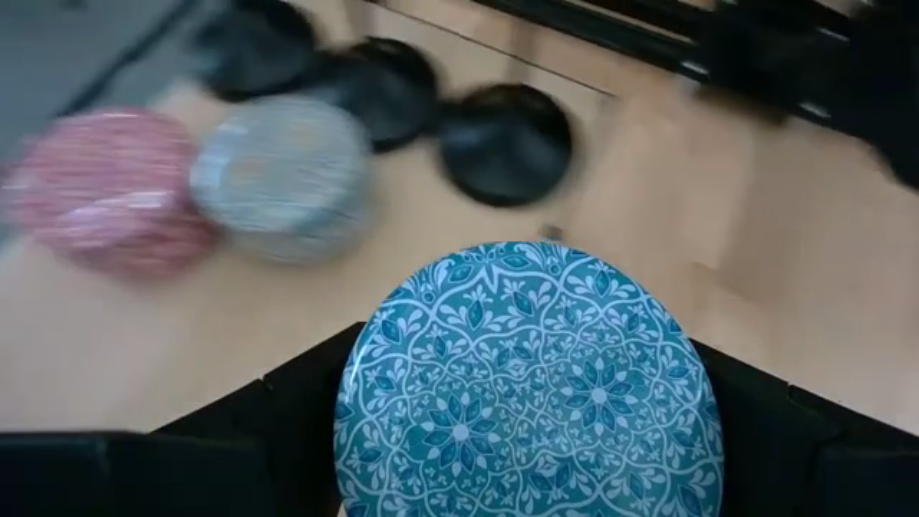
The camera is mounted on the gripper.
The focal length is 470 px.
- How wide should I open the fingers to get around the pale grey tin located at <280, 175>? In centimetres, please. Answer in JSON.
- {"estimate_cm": 6.4}
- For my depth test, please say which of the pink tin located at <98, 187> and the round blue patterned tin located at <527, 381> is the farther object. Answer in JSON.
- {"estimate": "pink tin"}
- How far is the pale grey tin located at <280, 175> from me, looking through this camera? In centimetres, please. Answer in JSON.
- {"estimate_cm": 16.6}
